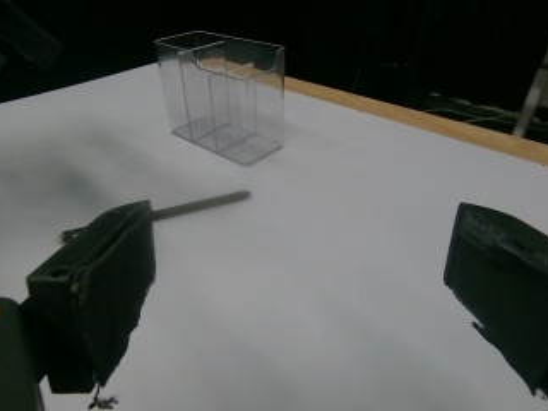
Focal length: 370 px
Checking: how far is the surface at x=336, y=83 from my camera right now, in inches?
68.2 in from the camera.
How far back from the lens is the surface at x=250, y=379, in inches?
About 7.5 in from the camera.
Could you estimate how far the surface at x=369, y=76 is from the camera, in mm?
The depth is 1656 mm.
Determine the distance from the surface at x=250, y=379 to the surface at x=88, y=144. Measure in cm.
That's roughly 33.1 cm.
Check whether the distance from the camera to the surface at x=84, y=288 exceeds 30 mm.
yes
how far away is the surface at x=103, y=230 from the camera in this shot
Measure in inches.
Looks like 3.0 in.
